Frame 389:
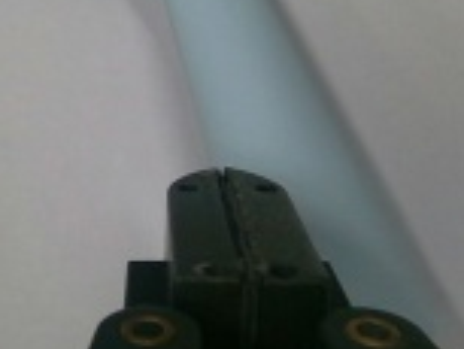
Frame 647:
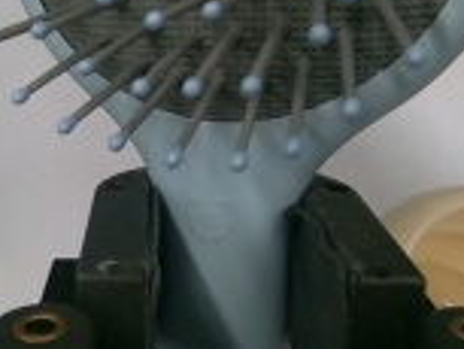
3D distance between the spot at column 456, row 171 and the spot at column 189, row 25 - 30.3 centimetres.
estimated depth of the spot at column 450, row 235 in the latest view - 25.5 centimetres.
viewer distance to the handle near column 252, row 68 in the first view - 13.3 centimetres.
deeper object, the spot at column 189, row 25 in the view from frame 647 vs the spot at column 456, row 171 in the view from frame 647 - The spot at column 456, row 171 in the view from frame 647.
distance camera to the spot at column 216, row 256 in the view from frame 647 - 8.7 centimetres.
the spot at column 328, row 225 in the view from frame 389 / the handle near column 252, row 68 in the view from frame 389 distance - 3.6 centimetres.
